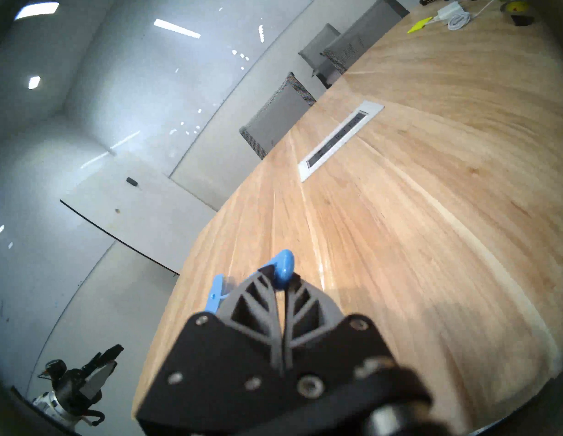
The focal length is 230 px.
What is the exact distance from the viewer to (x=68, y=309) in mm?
1404

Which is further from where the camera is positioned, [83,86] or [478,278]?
[83,86]

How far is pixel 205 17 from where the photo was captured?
2.02 metres

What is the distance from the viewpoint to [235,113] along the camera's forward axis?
2.58m

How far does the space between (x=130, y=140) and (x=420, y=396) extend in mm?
3475

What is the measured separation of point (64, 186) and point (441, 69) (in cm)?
302.4

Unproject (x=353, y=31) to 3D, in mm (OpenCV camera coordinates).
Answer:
(330, -855, 893)

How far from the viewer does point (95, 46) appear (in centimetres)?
201.2

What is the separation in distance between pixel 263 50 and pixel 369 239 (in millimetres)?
2721

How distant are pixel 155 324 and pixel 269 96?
8.766 ft

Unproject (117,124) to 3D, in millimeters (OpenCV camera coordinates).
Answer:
(-2119, -1207, 2551)

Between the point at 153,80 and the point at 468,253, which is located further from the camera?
the point at 153,80

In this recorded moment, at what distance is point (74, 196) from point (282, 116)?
198.7 centimetres

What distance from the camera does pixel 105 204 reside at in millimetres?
1936

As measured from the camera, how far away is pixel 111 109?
2.44 meters

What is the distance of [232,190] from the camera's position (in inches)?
122.82

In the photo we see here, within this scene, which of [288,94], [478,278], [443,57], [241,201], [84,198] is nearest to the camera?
[478,278]

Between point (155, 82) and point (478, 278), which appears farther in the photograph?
point (155, 82)

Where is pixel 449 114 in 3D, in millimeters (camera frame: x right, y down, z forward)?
(241, -147, 280)

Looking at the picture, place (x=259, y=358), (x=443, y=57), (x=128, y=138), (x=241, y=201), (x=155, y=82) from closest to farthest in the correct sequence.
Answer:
(x=259, y=358), (x=443, y=57), (x=241, y=201), (x=155, y=82), (x=128, y=138)

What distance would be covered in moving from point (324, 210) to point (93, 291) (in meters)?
2.19

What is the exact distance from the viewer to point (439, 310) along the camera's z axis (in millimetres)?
165

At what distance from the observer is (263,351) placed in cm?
7.0
